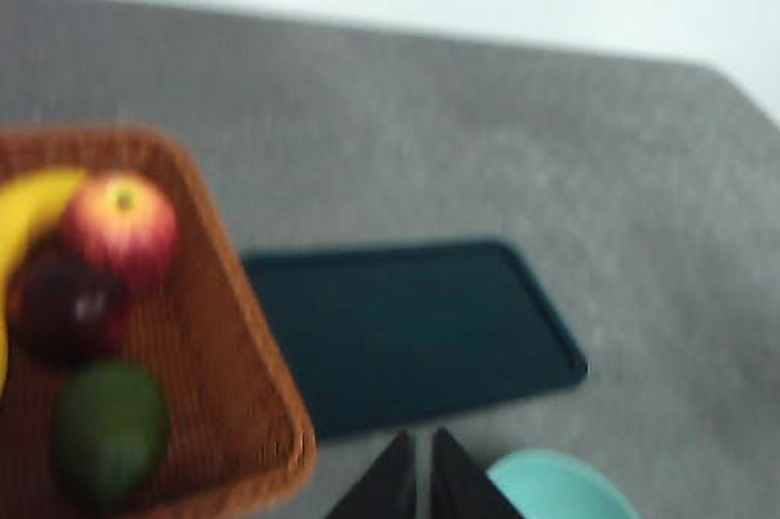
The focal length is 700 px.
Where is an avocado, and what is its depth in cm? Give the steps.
Location: (111, 429)
Edges: (63, 391), (151, 474)
Size in pixels = √((151 - 63)² + (474 - 391)²) = 121 px
True size ≈ 6.2 cm
Depth = focal length × true size / size in pixels = 700 × 6.2 / 121 = 35.9 cm
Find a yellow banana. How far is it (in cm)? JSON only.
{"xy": [16, 214], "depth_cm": 41.9}
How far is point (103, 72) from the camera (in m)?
0.612
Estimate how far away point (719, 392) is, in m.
0.629
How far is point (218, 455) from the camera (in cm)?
41.3
